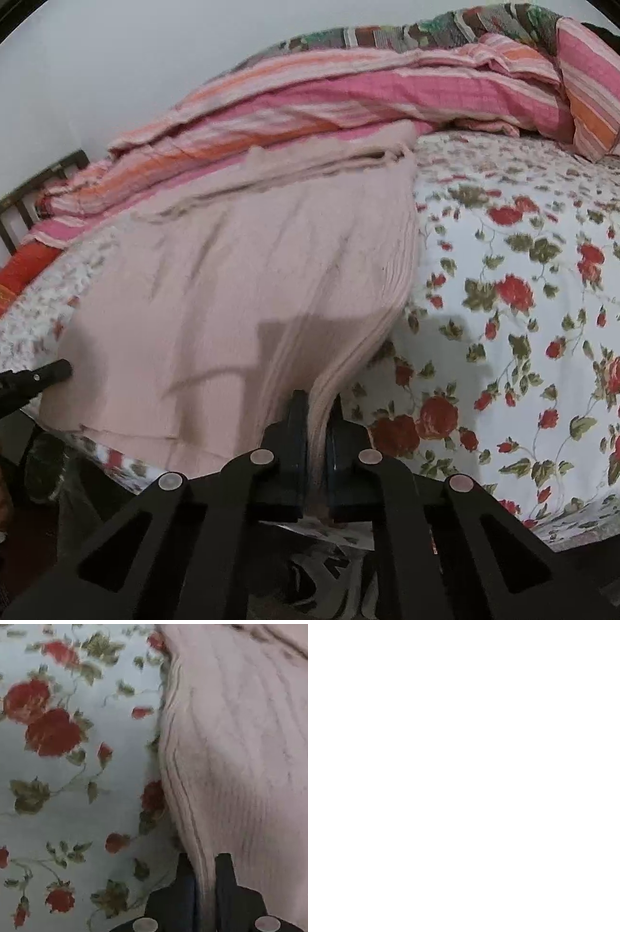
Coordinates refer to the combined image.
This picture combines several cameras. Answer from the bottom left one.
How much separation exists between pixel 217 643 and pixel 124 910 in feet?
0.598

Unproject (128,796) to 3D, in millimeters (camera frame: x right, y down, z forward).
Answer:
(-10, 7, 128)

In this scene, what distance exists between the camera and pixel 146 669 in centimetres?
16.4

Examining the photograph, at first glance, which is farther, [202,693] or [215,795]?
[202,693]

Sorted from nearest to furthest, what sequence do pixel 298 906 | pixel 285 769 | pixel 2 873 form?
pixel 2 873 → pixel 298 906 → pixel 285 769

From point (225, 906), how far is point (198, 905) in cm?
1.2

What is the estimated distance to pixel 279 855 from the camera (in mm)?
131

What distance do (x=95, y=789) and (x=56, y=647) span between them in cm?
7.8

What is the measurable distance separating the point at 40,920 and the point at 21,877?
17 mm

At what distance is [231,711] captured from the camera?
0.535 feet

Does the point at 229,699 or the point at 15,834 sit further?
the point at 229,699

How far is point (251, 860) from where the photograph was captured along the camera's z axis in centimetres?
12.6

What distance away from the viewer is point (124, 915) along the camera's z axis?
11.3cm

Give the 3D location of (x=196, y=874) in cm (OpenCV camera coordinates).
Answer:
(1.4, 3.4, 10.7)

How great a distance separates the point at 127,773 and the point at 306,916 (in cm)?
10.3

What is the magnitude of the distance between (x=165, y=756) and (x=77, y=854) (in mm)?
53

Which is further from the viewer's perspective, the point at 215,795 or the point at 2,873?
the point at 215,795

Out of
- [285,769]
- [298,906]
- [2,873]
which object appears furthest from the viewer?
[285,769]

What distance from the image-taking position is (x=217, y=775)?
5.34 inches

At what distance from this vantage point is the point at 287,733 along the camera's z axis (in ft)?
0.575

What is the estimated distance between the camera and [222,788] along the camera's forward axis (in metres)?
0.134

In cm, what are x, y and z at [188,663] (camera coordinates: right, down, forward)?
(1.8, -6.5, 17.2)

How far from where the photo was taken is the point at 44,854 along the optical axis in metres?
0.112
